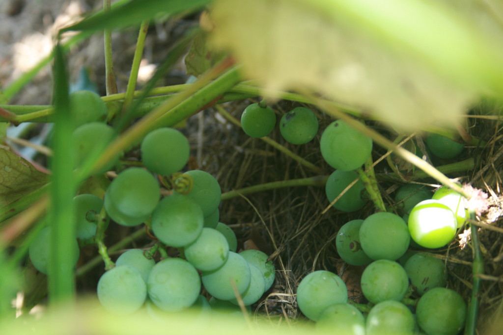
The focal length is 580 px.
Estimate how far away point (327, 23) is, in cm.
10.6
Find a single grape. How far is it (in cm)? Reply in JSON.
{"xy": [131, 196], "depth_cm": 13.5}
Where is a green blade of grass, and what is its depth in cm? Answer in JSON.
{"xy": [61, 190], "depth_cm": 12.0}
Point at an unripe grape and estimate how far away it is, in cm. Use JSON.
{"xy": [320, 293], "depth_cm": 15.0}
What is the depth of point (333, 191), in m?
0.174
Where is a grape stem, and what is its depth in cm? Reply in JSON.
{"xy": [101, 238], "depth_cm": 15.0}
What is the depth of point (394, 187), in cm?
18.2
